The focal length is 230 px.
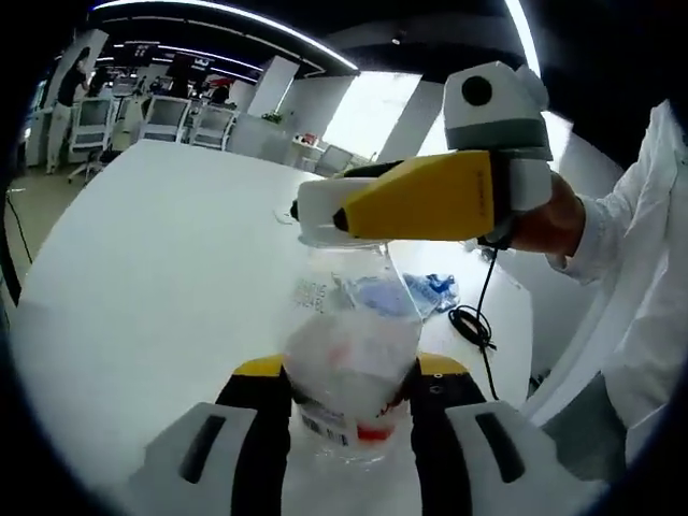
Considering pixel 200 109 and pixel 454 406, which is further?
pixel 200 109

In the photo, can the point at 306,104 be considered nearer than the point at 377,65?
No

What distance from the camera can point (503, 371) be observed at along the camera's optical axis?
12.91 inches

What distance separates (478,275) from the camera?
88.8cm

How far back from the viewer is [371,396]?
7.7 cm

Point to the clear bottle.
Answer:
(353,356)

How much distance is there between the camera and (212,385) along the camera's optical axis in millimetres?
136

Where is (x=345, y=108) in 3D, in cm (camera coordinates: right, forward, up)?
(-10.7, 387.5, 297.7)

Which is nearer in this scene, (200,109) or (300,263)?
(300,263)

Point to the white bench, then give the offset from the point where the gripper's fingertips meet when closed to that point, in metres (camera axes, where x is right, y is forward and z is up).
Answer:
(161, 268), offset (-0.221, 0.074, 0.036)

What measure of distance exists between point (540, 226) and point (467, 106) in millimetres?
102

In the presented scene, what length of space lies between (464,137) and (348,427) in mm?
185

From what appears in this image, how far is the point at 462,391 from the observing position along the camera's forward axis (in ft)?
0.225

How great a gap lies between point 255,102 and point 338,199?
6169mm

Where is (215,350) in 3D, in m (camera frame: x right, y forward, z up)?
(-0.122, 0.164, -0.086)

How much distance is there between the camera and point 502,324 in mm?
534

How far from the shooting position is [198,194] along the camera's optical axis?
0.384 meters

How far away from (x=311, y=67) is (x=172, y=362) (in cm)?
647.9

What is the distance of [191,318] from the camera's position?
6.93 inches
